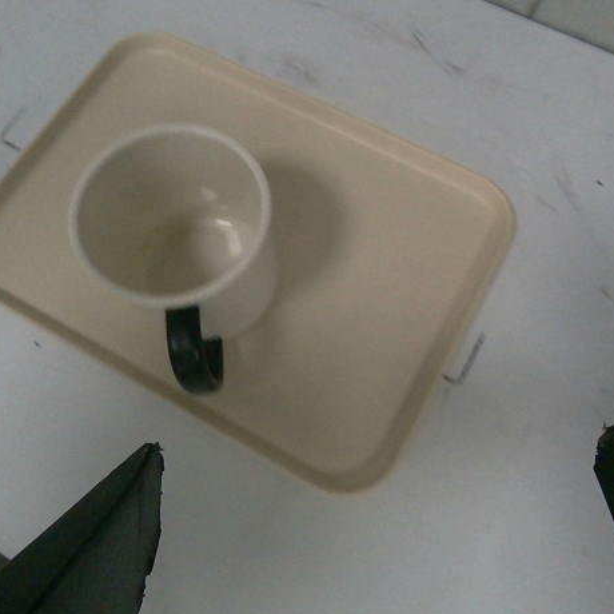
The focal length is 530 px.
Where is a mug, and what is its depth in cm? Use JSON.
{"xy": [170, 214], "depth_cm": 32.8}
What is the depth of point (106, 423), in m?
0.309
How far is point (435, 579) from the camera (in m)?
0.286
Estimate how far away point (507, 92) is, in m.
0.382
